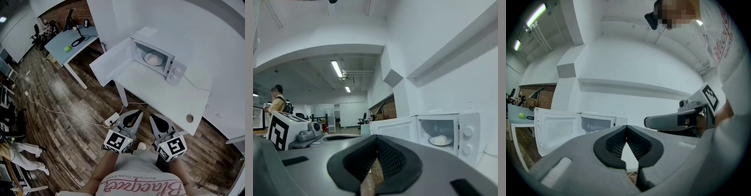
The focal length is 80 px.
Q: By what amount is the surface at (351, 85) deeper than the surface at (338, 36)? Answer in mm. Digits only.
A: 3675
Q: Tell me the distance from the viewpoint to the surface at (398, 115). Answer in mm. Digits only.
A: 1188
Q: How far is the surface at (317, 88) from me, looking through this camera? Answer in mm. Digits only.
A: 4551
